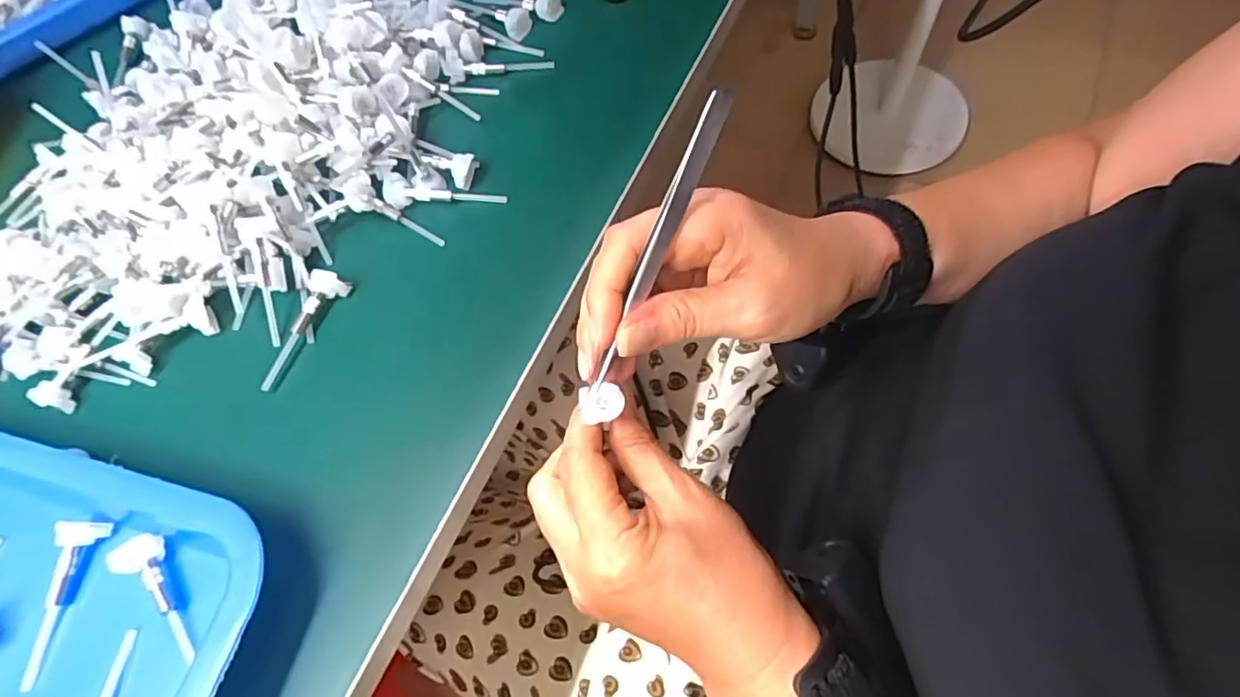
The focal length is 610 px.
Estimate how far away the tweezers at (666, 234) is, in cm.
23.3
